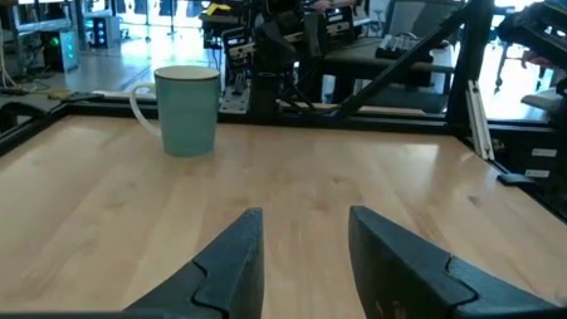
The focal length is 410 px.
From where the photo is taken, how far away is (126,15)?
14.026 feet

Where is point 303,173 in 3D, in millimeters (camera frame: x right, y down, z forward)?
(27, 19, 563)

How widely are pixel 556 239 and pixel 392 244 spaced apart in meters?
0.47

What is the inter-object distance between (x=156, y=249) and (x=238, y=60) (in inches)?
11.69

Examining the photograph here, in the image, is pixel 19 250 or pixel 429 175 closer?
pixel 19 250

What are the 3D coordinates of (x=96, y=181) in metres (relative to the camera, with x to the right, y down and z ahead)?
(-0.235, 0.027, 0.500)

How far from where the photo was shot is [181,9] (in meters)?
4.18

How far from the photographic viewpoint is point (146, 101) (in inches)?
28.75

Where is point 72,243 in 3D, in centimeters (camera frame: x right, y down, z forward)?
(-20.2, 8.0, 38.2)

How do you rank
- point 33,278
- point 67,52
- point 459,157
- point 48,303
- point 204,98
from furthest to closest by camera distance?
point 67,52
point 459,157
point 204,98
point 33,278
point 48,303

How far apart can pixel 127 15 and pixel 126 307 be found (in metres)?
4.58

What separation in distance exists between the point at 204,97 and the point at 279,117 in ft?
0.69

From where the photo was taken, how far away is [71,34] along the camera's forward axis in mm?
4034

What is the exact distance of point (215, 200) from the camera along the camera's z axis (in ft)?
1.57

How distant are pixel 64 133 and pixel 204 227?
1.206 feet

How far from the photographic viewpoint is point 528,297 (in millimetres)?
63

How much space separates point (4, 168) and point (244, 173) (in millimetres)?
314

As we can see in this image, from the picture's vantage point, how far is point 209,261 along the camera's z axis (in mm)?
74

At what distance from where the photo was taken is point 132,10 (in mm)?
4254

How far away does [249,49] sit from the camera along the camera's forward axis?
0.56 metres

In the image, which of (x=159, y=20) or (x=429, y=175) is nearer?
(x=429, y=175)

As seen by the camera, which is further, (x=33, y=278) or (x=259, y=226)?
(x=33, y=278)

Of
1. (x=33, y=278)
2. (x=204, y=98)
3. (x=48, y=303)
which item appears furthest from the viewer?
(x=204, y=98)
